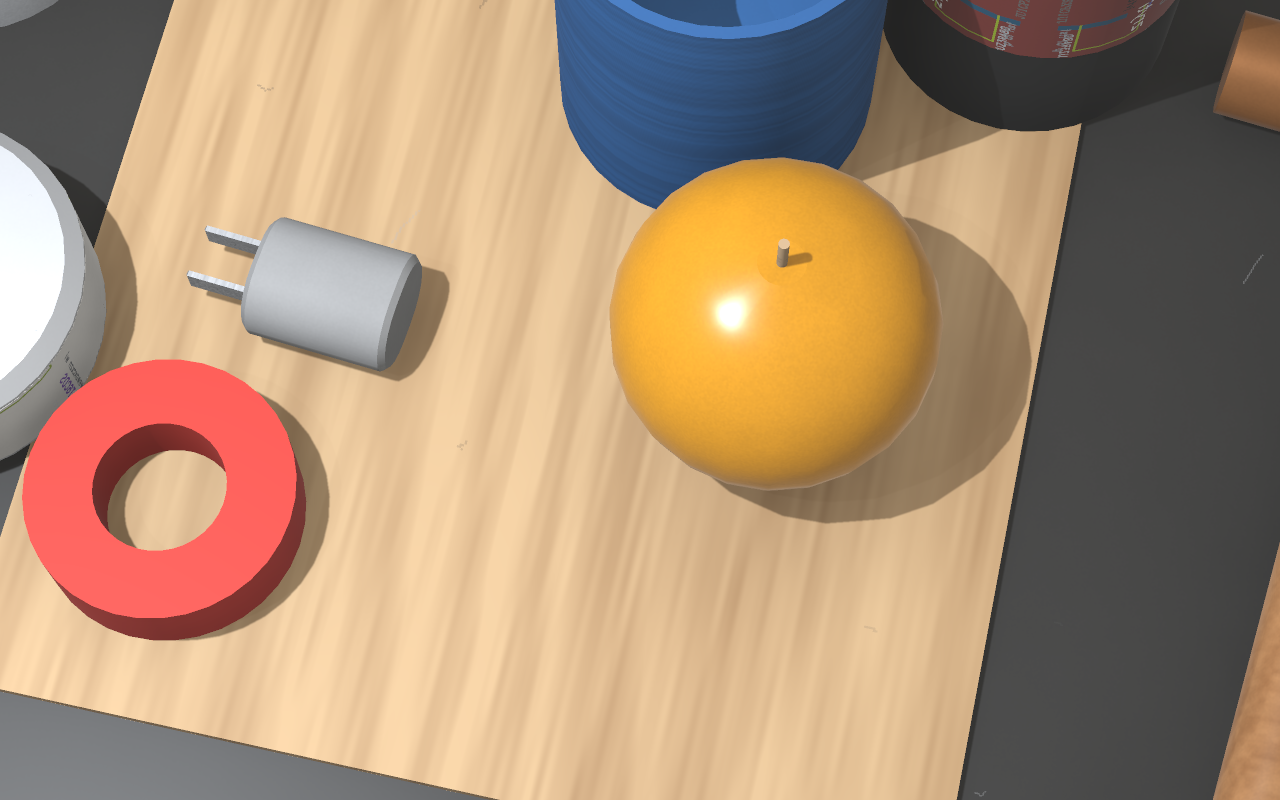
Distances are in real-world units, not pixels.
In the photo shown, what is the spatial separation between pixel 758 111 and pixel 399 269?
0.316 ft

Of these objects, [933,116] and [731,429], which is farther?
[933,116]

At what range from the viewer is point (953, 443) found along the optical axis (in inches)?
25.94

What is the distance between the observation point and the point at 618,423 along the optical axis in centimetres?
66.1

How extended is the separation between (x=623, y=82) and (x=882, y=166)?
9.0 cm

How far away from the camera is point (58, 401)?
0.651 m

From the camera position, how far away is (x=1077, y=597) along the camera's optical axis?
2.124ft

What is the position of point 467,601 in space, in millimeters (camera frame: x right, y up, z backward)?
(-42, -49, -645)

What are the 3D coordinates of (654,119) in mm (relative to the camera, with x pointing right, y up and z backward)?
(3, 66, -635)

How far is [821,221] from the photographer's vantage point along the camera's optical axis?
603mm

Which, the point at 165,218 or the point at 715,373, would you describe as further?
the point at 165,218

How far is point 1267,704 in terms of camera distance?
0.614m

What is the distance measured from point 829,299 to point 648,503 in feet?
0.278

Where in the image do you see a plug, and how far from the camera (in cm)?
(323, 291), 64.7 cm

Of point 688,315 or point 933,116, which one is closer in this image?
point 688,315

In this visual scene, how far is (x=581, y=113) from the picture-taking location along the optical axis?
66.6 cm

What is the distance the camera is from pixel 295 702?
636 mm

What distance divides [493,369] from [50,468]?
11.0 cm
